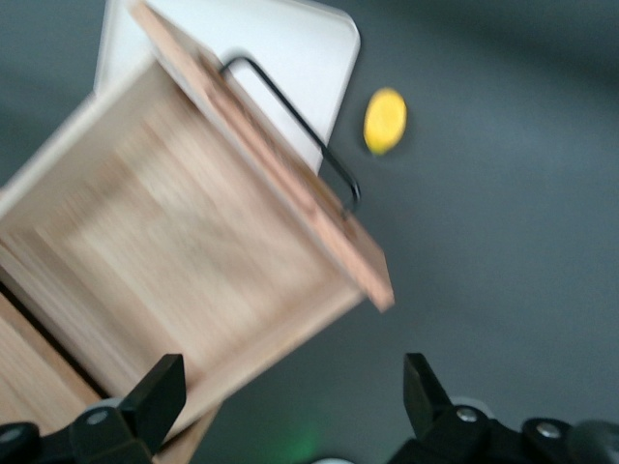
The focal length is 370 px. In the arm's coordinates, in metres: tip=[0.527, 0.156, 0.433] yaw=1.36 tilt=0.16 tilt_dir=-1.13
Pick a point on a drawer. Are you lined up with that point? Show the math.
Drawer: pixel (194, 251)
Going straight down, the gripper lands at: (345, 202)
Offset right in the picture ≈ -0.142 m
Offset up in the picture ≈ -0.016 m
Picture right, in the arm's axes = (cos(yaw), sin(yaw)) = (cos(1.36), sin(1.36)) = (0.209, 0.978)
Picture up, in the arm's axes = (-sin(yaw), cos(yaw)) = (-0.978, 0.209)
Move = offset right × picture right + offset up × picture up = -0.142 × (0.209, 0.978) + (-0.016) × (-0.978, 0.209) = (-0.014, -0.142) m
Target = tip + move = (0.527, 0.156) + (-0.014, -0.142) = (0.513, 0.014) m
Distance to move = √((-0.014)² + (-0.142)²) = 0.143 m
Lined up (within 0.02 m)? 0.143 ≥ 0.02, so no
